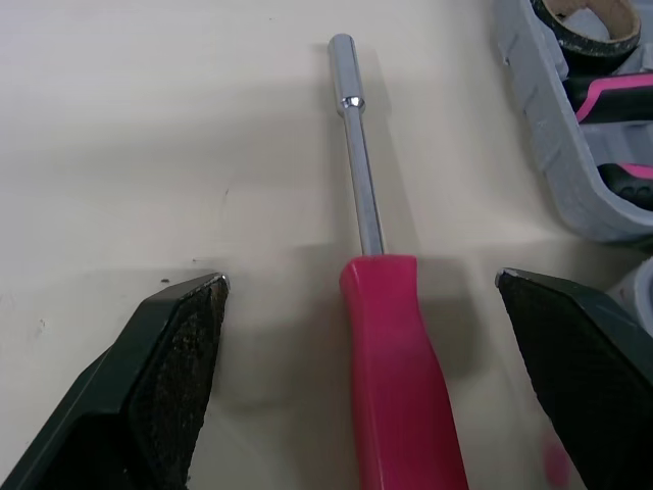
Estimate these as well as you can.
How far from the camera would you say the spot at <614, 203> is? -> Estimated at 10 centimetres.
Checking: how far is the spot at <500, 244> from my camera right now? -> Close to 12 centimetres.
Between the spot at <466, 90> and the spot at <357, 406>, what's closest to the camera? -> The spot at <357, 406> is the nearer one.
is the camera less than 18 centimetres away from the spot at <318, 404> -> Yes
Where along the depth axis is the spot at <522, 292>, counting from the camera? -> Depth: 9 centimetres.
